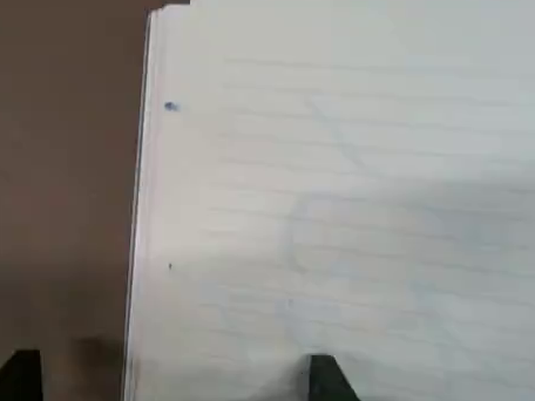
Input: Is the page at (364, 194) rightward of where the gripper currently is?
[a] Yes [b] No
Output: a
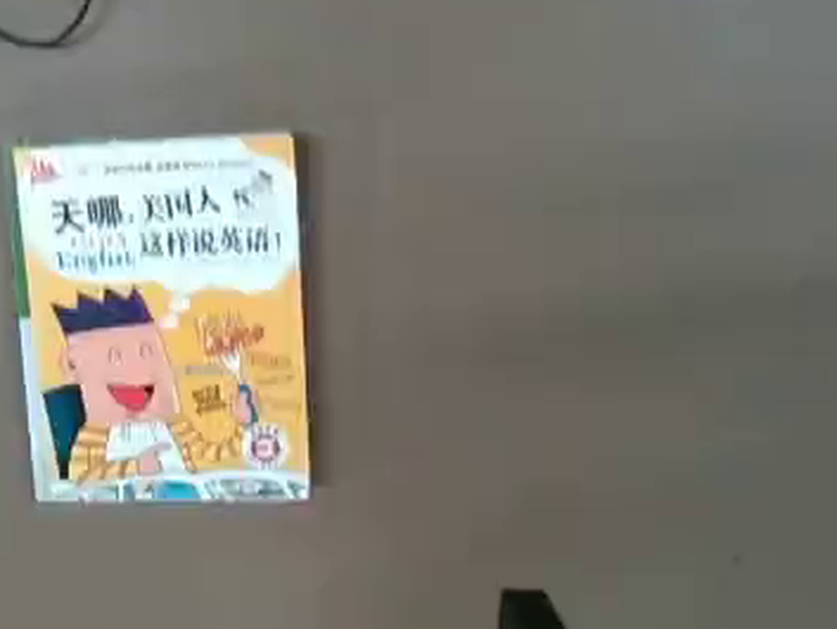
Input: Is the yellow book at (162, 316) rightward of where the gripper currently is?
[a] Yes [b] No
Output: b
